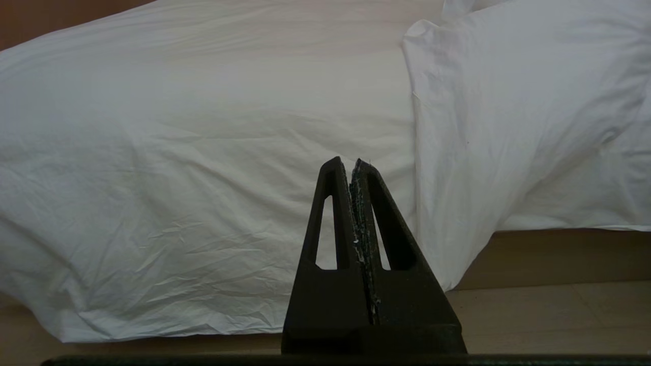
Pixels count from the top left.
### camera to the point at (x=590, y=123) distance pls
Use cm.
47.6 centimetres

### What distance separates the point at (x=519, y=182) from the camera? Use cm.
47.7 centimetres

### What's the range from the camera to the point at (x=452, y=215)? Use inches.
19.2 inches

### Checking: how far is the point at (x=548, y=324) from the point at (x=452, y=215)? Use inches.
23.0 inches

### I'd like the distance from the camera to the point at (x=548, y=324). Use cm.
81.7 centimetres

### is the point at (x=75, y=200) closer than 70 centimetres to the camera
yes

